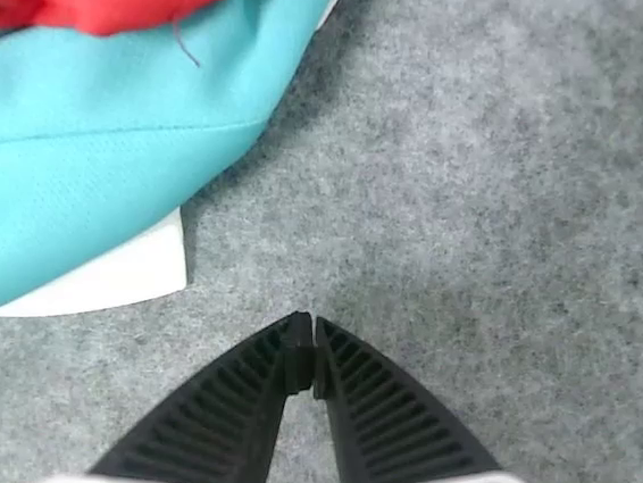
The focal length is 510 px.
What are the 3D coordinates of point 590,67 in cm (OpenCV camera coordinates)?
(7.3, -4.7, 13.6)

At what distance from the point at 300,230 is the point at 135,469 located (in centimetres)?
7.5

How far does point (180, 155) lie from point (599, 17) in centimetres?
11.7

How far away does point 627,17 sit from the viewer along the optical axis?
0.14 metres

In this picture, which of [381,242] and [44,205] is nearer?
[44,205]

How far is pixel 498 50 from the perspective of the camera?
139 millimetres

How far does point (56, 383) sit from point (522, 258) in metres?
0.13

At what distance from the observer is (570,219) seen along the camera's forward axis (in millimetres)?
133

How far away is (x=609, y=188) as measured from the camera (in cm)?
13.2

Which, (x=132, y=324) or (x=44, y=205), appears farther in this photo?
(x=132, y=324)

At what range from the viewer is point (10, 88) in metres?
0.11

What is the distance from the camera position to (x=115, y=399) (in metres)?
0.14

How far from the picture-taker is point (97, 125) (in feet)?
0.35

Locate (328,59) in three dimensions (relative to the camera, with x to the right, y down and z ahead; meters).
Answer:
(0.002, -0.051, 0.145)

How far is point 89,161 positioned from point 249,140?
33mm

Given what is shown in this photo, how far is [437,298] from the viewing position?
0.441ft

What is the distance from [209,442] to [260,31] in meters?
0.08

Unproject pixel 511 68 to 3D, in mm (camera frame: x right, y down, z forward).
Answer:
(52, -47, 138)

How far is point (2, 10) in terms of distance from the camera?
0.326ft

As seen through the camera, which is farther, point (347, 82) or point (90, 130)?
point (347, 82)

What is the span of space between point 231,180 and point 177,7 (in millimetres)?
53
